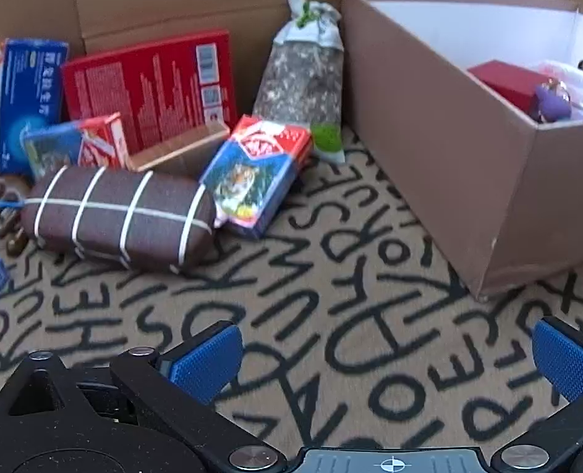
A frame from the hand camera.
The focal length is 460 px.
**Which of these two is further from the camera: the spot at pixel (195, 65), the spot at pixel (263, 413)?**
spot at pixel (195, 65)

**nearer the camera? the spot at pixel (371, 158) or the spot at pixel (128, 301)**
spot at pixel (128, 301)

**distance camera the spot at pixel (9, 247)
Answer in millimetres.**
315

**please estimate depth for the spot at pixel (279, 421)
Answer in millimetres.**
211

